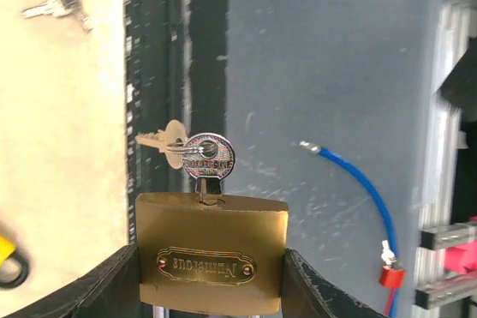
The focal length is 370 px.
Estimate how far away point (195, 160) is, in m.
0.136
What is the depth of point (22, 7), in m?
0.315
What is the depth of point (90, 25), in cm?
34.3
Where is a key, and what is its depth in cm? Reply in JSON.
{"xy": [170, 136], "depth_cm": 14.0}
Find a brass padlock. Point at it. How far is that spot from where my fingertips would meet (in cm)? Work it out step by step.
Where the fingertips would meet: at (211, 255), depth ≈ 14.8 cm
Brass padlock: at (211, 235), depth ≈ 13.3 cm
Ahead = object depth − fingertip depth = 13.3 − 14.8 = -1.5 cm
Right of the fingertips ≈ 0.1 cm
Down from the fingertips ≈ -1.0 cm
Distance = √(ahead² + right² + down²) = √((-1.5)² + 0.1² + (-1.0)²) = 1.8 cm
